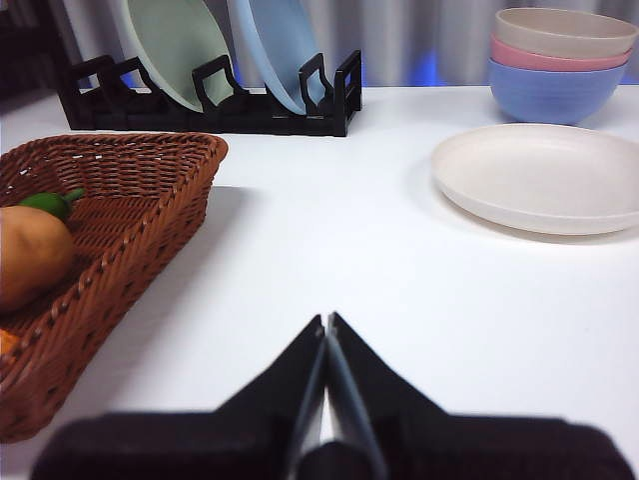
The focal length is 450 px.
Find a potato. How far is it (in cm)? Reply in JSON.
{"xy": [31, 256], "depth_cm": 26.9}
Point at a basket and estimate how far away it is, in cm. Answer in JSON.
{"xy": [130, 199], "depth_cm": 41.3}
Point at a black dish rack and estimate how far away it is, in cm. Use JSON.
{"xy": [210, 100], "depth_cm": 59.0}
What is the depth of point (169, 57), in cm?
58.2
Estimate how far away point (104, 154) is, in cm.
41.3
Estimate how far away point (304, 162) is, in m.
0.502
